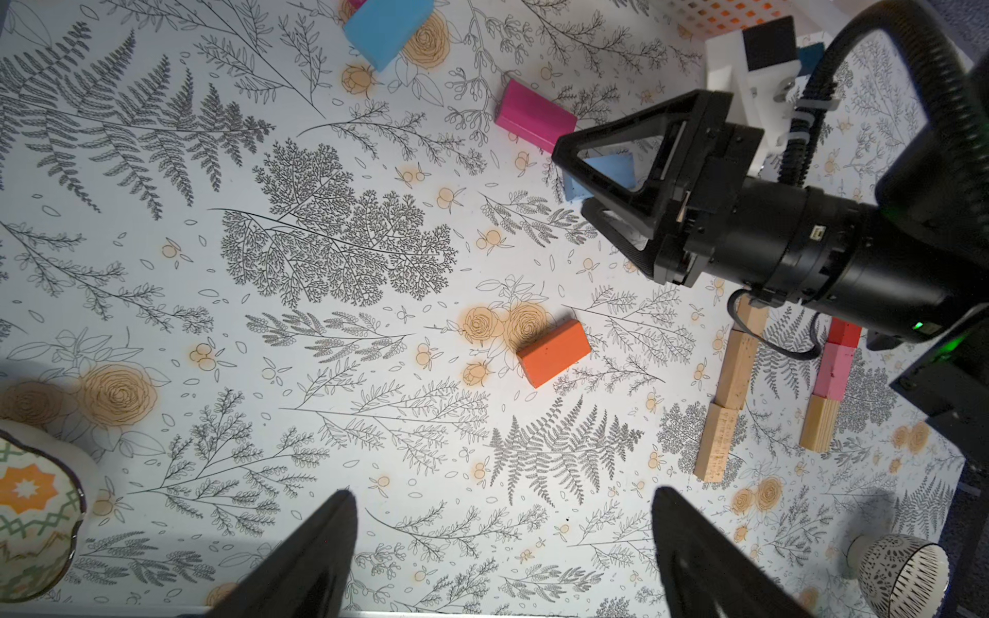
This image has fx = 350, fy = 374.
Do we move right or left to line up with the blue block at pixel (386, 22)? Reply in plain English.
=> Pretty sure it's left.
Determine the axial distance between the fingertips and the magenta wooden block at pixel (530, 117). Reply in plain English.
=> About 235 mm.
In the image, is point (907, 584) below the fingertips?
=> Yes.
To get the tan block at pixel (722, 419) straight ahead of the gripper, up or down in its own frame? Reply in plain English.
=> Move the gripper down.
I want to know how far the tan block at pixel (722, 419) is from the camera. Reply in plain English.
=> Somewhere near 356 mm.
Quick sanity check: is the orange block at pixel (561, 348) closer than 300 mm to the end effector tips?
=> yes
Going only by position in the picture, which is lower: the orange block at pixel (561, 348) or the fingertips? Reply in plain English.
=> In the picture, the fingertips appear lower than the orange block at pixel (561, 348).
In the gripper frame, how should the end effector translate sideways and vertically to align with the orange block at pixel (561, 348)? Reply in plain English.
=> It's 53 mm right and 74 mm down.
